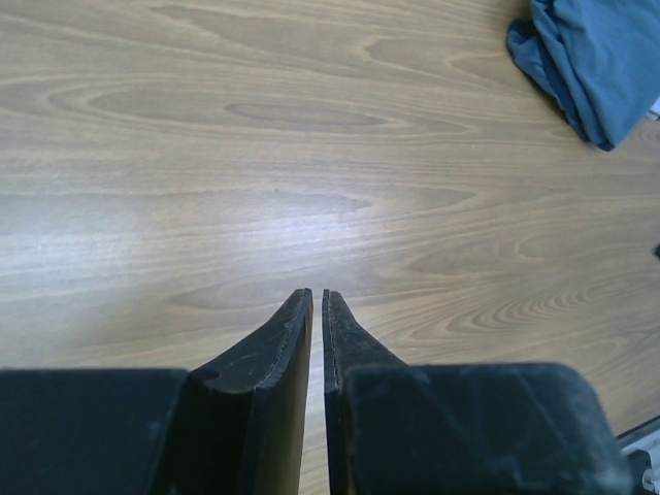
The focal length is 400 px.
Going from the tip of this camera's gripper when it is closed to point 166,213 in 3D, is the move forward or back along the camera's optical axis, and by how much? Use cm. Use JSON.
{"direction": "forward", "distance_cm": 14.8}

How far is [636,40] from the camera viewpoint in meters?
0.48

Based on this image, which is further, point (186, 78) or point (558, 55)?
point (558, 55)

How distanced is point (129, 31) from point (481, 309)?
0.41m

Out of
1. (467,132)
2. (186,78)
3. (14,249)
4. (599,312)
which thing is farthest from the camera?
(599,312)

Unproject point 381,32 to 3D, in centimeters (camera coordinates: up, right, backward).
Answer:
(21.9, 4.8, -39.7)

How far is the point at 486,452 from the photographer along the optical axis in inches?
1.17

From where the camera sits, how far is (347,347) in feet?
0.29

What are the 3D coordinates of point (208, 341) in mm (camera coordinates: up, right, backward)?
(-67, -94, -305)

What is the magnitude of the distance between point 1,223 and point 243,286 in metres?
0.16

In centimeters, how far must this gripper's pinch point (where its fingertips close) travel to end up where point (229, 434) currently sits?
10.9

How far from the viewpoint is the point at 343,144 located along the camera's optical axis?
0.37m

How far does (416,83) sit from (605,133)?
27.2 centimetres

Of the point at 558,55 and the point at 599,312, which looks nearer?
the point at 558,55

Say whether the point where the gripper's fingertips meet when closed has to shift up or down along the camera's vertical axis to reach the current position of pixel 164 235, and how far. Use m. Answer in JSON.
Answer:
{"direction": "up", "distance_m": 0.029}

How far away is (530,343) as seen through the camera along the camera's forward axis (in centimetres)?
46.1

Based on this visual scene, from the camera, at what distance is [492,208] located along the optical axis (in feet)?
1.47

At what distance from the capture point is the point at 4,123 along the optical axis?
0.26m

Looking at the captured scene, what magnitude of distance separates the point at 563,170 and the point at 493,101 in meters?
0.14

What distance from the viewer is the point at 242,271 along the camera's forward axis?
0.32m

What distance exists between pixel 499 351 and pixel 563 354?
0.360 feet

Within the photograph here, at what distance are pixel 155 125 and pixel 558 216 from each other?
0.46 meters

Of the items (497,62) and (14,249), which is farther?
(497,62)

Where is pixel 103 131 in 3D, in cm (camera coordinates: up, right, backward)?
(8.6, -16.2, -28.3)

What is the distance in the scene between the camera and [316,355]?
8.5 centimetres

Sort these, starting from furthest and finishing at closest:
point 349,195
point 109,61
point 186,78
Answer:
1. point 349,195
2. point 186,78
3. point 109,61

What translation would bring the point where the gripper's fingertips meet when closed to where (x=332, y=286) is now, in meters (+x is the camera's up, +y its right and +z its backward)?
(-0.013, 0.005, -0.205)
